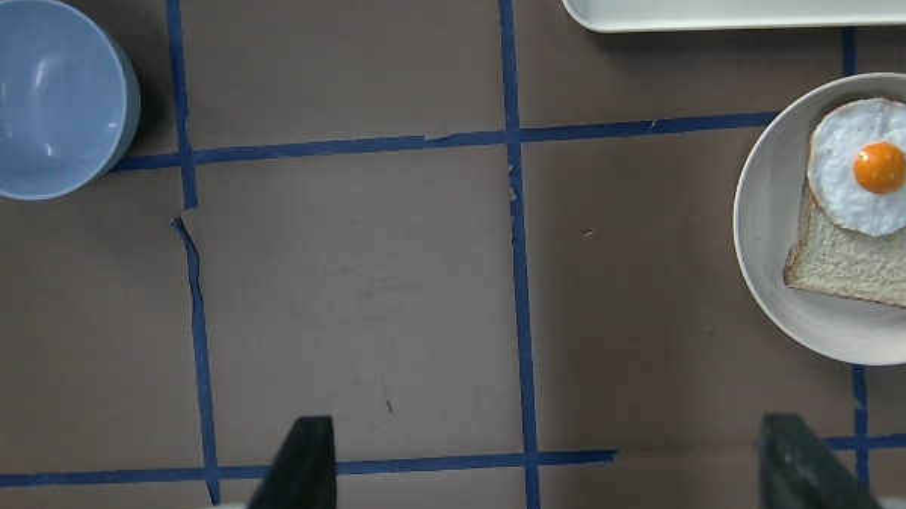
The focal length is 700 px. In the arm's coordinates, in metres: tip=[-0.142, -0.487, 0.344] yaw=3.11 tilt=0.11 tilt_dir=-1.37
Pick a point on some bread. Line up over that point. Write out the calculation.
Bread: at (900, 269)
Going straight down, the gripper lands at: (521, 258)
Error right in the image ≈ 0.260 m
Error up in the image ≈ -0.010 m
Image right, in the arm's axes = (cos(yaw), sin(yaw)) = (cos(3.11), sin(3.11)) = (-1.000, 0.032)
Image up, in the arm's axes = (-sin(yaw), cos(yaw)) = (-0.032, -1.000)
Move = error right × image right + error up × image up = 0.260 × (-1.000, 0.032) + (-0.010) × (-0.032, -1.000) = (-0.260, 0.018) m
Goal = tip + move = (-0.142, -0.487) + (-0.260, 0.018) = (-0.402, -0.469) m
Distance to move = √((-0.260)² + 0.018²) = 0.261 m
Lined up to begin with (within 0.02 m)? 0.261 ≥ 0.02, so no
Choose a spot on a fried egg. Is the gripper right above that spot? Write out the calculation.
Fried egg: at (878, 171)
Going straight down, the gripper lands at: (521, 258)
Error right in the image ≈ 0.236 m
Error up in the image ≈ 0.058 m
Image right, in the arm's axes = (cos(yaw), sin(yaw)) = (cos(3.11), sin(3.11)) = (-1.000, 0.032)
Image up, in the arm's axes = (-sin(yaw), cos(yaw)) = (-0.032, -1.000)
Move = error right × image right + error up × image up = 0.236 × (-1.000, 0.032) + 0.058 × (-0.032, -1.000) = (-0.238, -0.050) m
Goal = tip + move = (-0.142, -0.487) + (-0.238, -0.050) = (-0.380, -0.537) m
Distance to move = √((-0.238)² + (-0.050)²) = 0.243 m
Lined up (within 0.02 m)? 0.243 ≥ 0.02, so no
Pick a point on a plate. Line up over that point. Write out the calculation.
Plate: at (856, 331)
Going straight down, the gripper lands at: (521, 258)
Error right in the image ≈ 0.234 m
Error up in the image ≈ -0.055 m
Image right, in the arm's axes = (cos(yaw), sin(yaw)) = (cos(3.11), sin(3.11)) = (-1.000, 0.032)
Image up, in the arm's axes = (-sin(yaw), cos(yaw)) = (-0.032, -1.000)
Move = error right × image right + error up × image up = 0.234 × (-1.000, 0.032) + (-0.055) × (-0.032, -1.000) = (-0.232, 0.062) m
Goal = tip + move = (-0.142, -0.487) + (-0.232, 0.062) = (-0.374, -0.425) m
Distance to move = √((-0.232)² + 0.062²) = 0.240 m
Lined up to begin with (within 0.02 m)? 0.240 ≥ 0.02, so no
